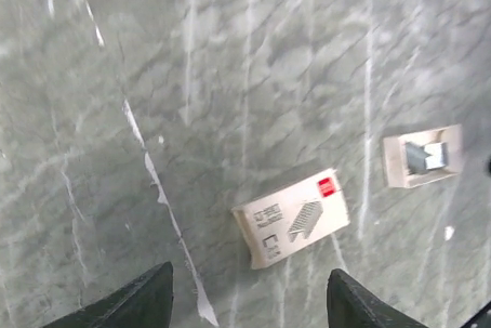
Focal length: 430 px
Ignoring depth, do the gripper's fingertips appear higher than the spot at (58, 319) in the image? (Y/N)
Y.

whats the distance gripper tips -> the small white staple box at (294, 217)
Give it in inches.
The gap is 2.2 inches.

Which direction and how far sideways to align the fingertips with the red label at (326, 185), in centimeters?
Roughly 3.4 centimeters right for the red label at (326, 185).

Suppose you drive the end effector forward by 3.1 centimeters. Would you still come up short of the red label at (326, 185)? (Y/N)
Y

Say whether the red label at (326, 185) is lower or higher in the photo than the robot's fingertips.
In the photo, the red label at (326, 185) appears higher than the robot's fingertips.

